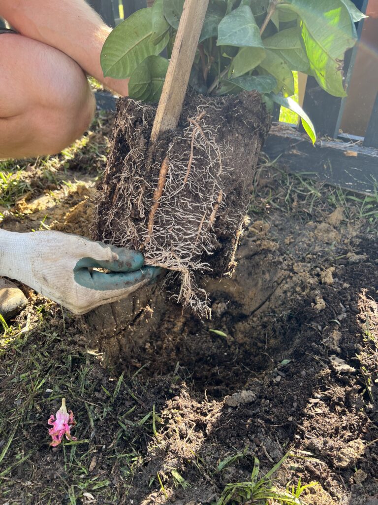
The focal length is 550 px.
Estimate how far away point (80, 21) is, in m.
0.809
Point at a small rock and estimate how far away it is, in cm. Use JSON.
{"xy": [240, 398], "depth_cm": 64.4}
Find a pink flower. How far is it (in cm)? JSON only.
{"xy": [61, 424], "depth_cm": 59.7}
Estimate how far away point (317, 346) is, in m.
0.678
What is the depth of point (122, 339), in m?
0.734
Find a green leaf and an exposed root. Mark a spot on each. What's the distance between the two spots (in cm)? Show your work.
Green leaf: pixel (130, 45), depth ~ 66.8 cm
Exposed root: pixel (173, 194), depth ~ 64.4 cm
Difference across the image ~ 19.0 cm
Depth difference = 66.8 - 64.4 = 2.4 cm
Distance = sqrt(difference across the image**2 + depth difference**2) = sqrt(19.0**2 + 2.4**2) = 19.2 cm
